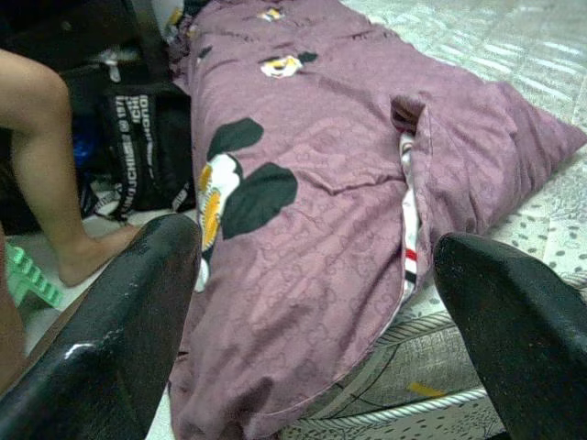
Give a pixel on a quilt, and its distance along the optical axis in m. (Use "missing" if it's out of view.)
(x=330, y=183), 0.39 meters
